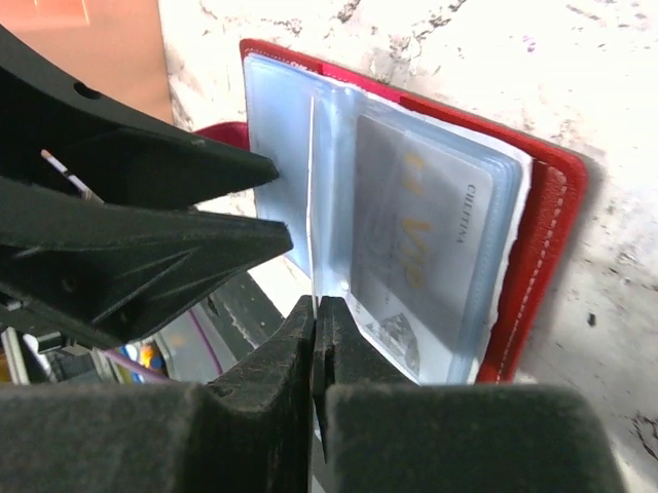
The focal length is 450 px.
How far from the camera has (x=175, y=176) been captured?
0.621 feet

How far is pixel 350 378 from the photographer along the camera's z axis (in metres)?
0.079

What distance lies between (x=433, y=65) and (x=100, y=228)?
110 millimetres

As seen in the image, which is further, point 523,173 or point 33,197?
point 33,197

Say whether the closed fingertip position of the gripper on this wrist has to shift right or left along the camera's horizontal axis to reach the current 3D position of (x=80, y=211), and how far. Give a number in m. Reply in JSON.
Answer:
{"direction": "left", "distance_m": 0.073}

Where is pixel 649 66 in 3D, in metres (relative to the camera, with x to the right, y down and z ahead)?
(0.061, -0.034, 0.082)

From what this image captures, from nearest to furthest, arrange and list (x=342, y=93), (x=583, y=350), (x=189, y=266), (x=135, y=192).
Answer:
(x=583, y=350) → (x=342, y=93) → (x=189, y=266) → (x=135, y=192)

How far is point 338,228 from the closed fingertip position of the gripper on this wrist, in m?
0.033

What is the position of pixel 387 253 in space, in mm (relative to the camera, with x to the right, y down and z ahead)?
(20, 2, 154)

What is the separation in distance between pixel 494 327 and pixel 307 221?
8.3 cm

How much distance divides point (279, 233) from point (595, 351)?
113 mm

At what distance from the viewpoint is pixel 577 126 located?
0.317 ft

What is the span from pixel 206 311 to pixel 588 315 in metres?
0.384

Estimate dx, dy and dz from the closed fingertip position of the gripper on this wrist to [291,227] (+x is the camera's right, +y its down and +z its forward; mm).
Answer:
(-15, -28, 54)

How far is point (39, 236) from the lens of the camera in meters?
0.125

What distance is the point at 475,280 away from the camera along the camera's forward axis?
0.403 ft

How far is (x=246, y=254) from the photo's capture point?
0.176 m

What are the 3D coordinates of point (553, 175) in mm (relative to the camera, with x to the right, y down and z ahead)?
(51, -16, 100)

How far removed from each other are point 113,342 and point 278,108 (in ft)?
0.367

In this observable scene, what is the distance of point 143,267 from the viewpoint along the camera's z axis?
0.538ft

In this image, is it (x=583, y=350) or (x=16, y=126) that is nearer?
(x=583, y=350)

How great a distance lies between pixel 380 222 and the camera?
151mm

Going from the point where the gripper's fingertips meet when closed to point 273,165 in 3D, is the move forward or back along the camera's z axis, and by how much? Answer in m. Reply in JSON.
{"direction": "forward", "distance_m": 0.050}

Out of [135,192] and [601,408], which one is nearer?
[601,408]

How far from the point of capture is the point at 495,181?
0.348 ft

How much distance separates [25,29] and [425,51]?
0.239 m

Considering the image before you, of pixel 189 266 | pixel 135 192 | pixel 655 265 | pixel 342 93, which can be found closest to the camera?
pixel 655 265
